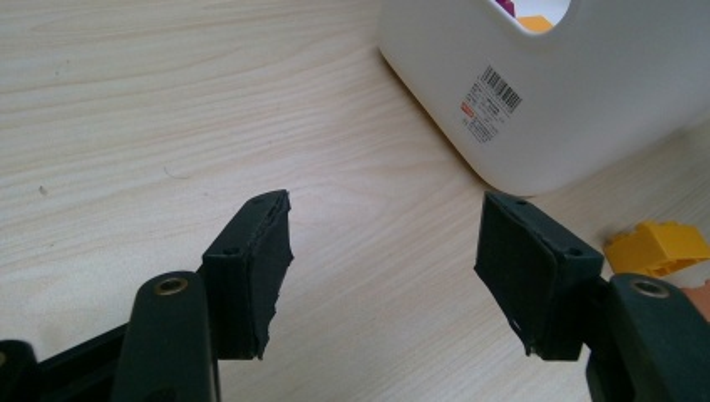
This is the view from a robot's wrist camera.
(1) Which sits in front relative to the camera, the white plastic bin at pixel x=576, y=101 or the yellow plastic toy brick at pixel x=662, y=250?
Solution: white plastic bin
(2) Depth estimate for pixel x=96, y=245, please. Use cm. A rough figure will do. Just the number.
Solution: 16
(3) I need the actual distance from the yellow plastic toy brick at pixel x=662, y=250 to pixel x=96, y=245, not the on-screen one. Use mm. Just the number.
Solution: 272
